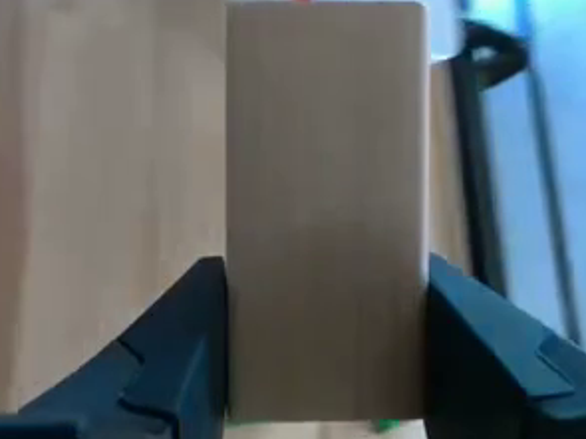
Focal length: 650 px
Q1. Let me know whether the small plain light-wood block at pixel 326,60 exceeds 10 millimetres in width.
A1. yes

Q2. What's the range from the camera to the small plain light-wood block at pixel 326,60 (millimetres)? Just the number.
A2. 90

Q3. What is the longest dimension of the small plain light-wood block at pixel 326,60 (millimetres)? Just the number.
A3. 59

